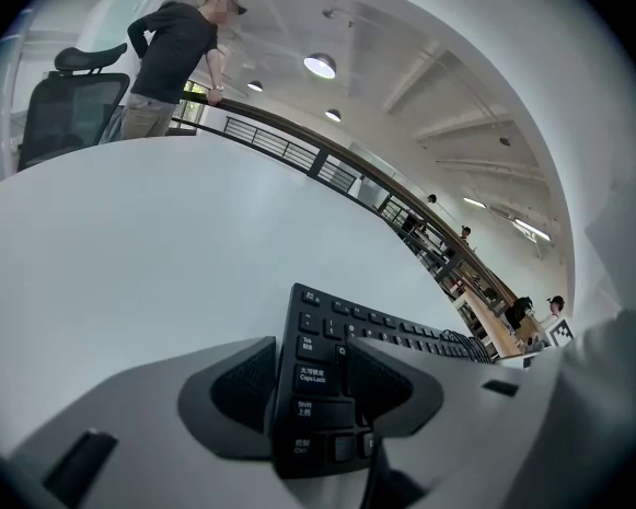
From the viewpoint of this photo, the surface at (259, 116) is 80 cm away.
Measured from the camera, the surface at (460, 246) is 105 cm away.
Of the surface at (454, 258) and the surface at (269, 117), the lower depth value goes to the surface at (269, 117).
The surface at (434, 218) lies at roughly 99 cm from the camera.
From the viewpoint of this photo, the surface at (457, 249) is 107 cm away.
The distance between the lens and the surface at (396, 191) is 94 cm.
